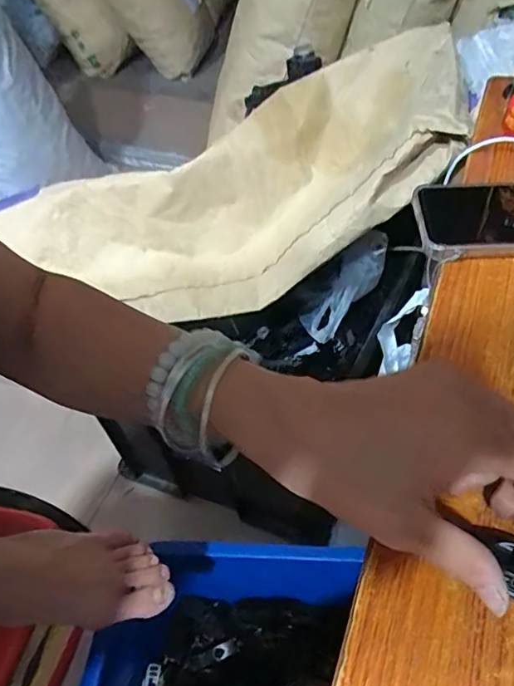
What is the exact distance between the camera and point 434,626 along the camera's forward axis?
0.646 ft

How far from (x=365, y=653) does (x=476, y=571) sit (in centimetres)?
6.0

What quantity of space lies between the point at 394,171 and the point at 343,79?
198mm

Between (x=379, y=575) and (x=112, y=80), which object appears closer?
(x=379, y=575)

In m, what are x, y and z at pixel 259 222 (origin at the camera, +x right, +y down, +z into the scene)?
(0.011, -0.171, 0.797)

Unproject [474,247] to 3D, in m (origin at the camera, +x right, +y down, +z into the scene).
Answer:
(0.153, -0.065, 0.350)

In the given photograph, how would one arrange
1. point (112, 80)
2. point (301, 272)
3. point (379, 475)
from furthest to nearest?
point (112, 80)
point (301, 272)
point (379, 475)

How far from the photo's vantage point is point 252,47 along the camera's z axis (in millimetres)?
1397

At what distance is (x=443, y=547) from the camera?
0.176 m

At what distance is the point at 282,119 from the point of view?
762 mm

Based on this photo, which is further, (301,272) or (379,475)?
(301,272)

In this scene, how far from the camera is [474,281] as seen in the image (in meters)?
0.350

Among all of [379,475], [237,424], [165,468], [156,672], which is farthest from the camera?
[165,468]

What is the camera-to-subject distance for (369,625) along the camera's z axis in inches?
7.89

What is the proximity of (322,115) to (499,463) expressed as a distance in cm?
70.2

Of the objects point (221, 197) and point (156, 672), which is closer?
point (156, 672)

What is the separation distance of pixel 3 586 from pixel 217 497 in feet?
1.442

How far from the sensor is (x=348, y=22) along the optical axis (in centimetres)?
134.7

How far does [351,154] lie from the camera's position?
2.507 ft

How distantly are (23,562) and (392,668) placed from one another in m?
0.321

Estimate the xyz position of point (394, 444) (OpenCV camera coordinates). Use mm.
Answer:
(52, 39, 184)

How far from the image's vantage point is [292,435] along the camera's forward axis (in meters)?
0.186

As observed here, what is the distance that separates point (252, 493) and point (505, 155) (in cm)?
54.5
